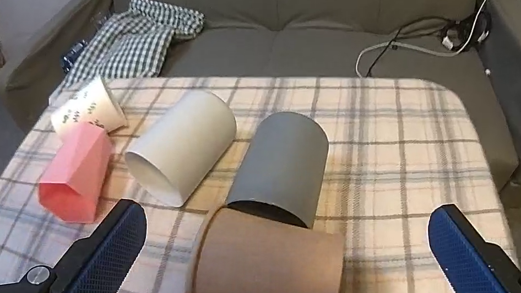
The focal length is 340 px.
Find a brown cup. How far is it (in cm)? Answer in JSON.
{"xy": [266, 279], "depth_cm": 17.4}
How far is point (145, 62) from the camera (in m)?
0.794
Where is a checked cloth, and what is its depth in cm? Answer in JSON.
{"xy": [129, 45], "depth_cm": 82.8}
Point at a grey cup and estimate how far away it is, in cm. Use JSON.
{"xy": [280, 168], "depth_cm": 24.7}
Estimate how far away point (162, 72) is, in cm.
82.9
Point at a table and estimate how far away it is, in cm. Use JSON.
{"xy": [406, 131], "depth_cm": 35.7}
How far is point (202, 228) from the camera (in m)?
0.192
